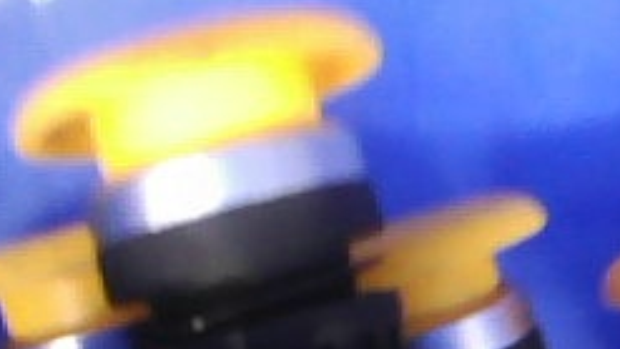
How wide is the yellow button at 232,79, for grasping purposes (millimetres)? 12 millimetres
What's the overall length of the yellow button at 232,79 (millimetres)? 37 millimetres
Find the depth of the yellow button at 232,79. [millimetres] 117 millimetres
